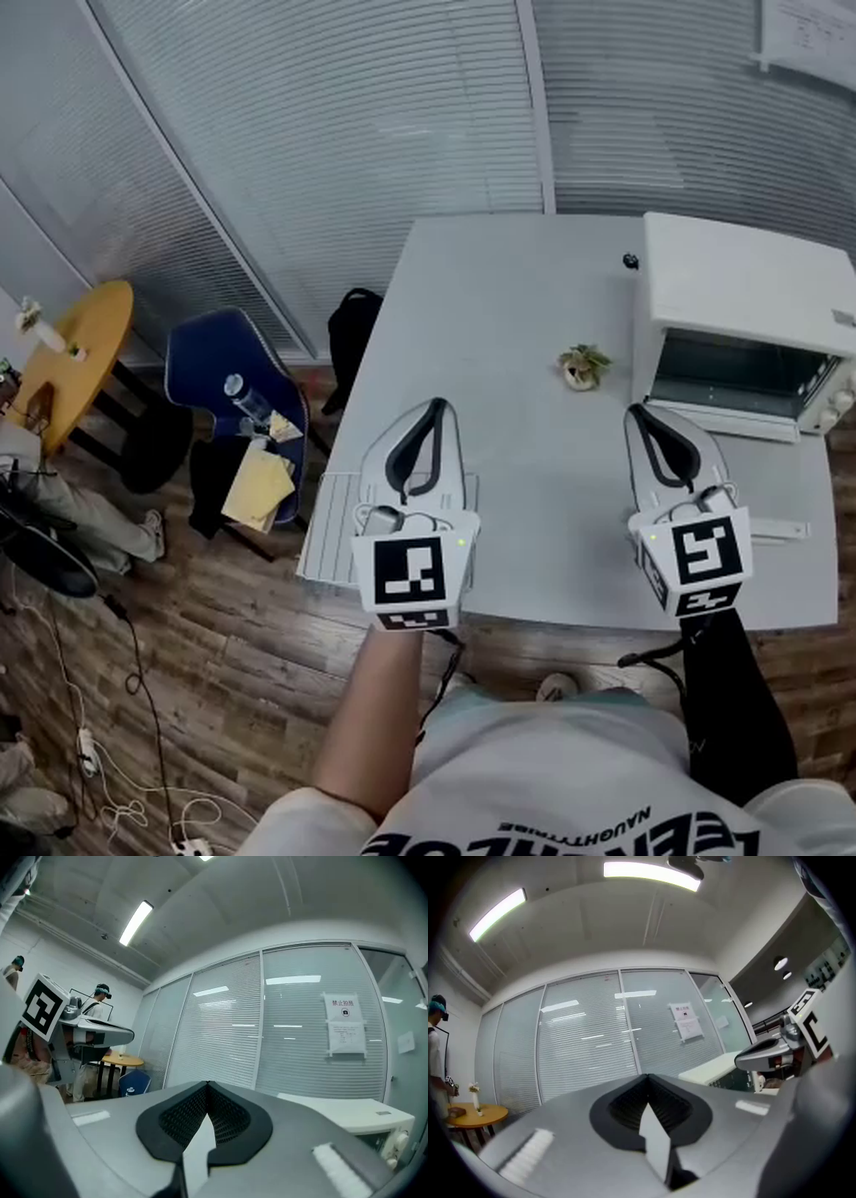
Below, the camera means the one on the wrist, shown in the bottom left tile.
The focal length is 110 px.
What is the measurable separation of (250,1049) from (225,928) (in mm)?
2118

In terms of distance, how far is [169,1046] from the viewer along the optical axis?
4.816ft

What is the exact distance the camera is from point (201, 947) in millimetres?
1887

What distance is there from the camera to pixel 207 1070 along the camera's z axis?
3.388 feet

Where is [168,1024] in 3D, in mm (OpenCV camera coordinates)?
(-710, -41, 1649)

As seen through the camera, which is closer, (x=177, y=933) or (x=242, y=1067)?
(x=242, y=1067)

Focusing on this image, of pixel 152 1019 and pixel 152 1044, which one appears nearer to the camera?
pixel 152 1044

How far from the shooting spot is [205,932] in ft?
6.511

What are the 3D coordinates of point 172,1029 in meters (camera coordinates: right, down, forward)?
(-0.593, 0.036, 1.537)

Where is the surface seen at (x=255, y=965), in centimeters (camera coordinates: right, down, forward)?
(46.1, -66.9, 109.1)

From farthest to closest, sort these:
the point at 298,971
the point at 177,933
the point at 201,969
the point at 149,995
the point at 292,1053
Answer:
the point at 149,995, the point at 177,933, the point at 201,969, the point at 298,971, the point at 292,1053

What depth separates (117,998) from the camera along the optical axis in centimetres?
243.6

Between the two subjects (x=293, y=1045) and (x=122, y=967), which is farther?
(x=122, y=967)

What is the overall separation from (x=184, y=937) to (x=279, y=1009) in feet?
8.706

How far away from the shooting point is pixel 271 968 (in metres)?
0.980

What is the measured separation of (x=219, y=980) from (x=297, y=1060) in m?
1.168

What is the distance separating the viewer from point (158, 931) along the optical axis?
1941 mm

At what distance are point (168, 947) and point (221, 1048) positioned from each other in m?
2.937

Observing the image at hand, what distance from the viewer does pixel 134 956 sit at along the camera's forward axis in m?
2.490

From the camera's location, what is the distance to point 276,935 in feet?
3.431

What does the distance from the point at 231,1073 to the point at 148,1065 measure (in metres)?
1.520

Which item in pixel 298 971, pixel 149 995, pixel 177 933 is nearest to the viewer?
pixel 298 971

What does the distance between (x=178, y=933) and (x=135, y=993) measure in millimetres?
2102
